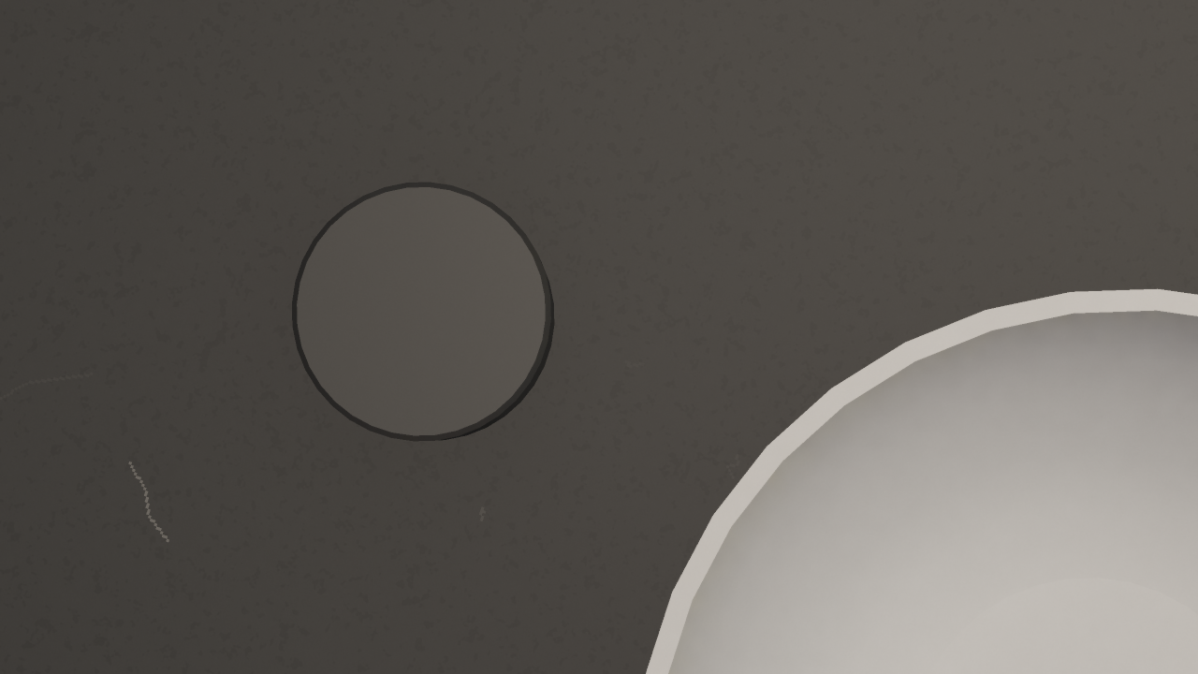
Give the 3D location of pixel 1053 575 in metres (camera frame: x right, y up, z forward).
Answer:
(0.069, -0.036, 0.502)

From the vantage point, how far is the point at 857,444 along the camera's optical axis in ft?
1.57

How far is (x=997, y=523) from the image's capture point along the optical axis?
0.50m

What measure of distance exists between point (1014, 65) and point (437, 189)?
0.09 meters

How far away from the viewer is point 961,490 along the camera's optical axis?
1.627ft

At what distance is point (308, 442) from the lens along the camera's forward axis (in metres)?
0.51

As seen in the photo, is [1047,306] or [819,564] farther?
[819,564]

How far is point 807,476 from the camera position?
1.561ft

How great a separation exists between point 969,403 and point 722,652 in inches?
2.02

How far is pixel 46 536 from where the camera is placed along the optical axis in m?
0.51

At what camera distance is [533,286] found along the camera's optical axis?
480 millimetres

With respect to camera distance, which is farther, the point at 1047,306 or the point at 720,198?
the point at 720,198

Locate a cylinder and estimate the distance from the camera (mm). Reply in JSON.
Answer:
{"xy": [422, 312], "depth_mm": 480}

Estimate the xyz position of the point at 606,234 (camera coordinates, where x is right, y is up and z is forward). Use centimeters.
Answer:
(0.1, 1.6, 50.8)

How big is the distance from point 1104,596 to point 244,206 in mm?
144

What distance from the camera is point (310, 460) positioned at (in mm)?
507

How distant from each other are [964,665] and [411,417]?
0.307 ft
